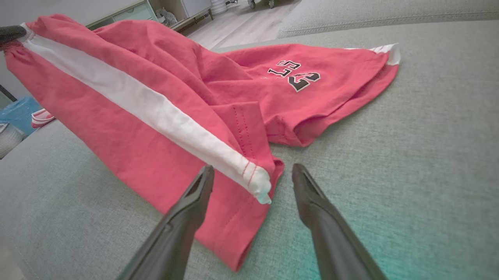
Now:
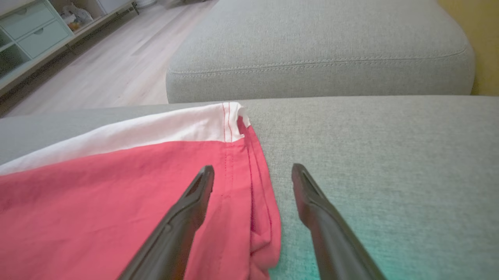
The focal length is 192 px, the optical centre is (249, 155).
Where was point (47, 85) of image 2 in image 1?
hidden
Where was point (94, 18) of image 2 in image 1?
[178, 21]
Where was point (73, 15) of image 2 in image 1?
[163, 17]
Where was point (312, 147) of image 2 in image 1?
[425, 26]
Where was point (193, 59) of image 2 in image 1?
[304, 20]
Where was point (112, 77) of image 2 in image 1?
hidden
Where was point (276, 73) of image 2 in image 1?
[374, 26]
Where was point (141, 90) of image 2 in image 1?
hidden
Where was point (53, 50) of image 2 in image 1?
hidden
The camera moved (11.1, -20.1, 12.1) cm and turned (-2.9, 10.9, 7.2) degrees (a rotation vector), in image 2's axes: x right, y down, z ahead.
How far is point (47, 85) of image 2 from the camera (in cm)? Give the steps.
Match in image 1: hidden, so can't triangulate
Depth by eye ~ 146.1 cm
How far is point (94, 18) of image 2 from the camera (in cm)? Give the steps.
Match in image 1: (178, 21)
Lens distortion: too large to triangulate
Depth by eye ~ 192.8 cm
